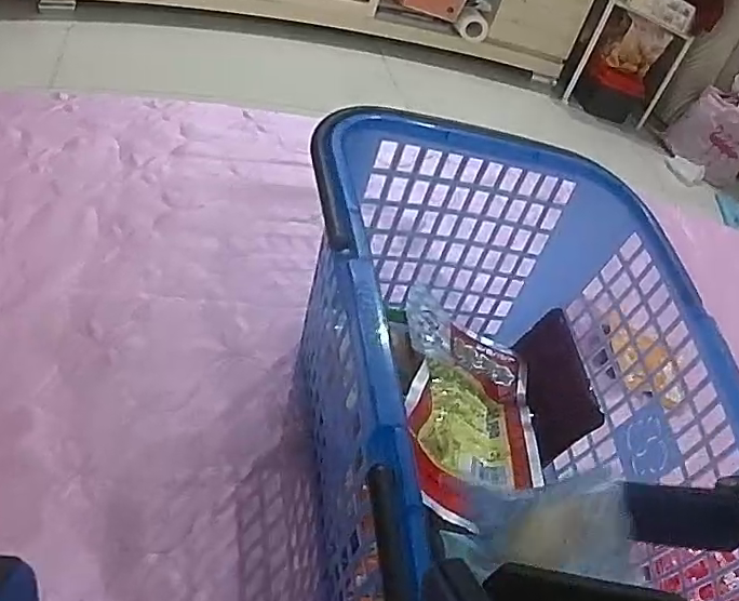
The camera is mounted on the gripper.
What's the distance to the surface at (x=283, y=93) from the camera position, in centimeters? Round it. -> Maybe 136 centimeters.
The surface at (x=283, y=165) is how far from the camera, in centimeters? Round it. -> Depth: 45 centimeters.
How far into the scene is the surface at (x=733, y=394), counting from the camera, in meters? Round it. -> Its depth is about 0.25 meters.
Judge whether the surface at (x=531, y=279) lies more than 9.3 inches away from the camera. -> Yes.
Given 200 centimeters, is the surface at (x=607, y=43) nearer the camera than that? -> Yes.
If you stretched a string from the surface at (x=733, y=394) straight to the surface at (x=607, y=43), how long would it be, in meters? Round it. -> That's roughly 1.72 meters.
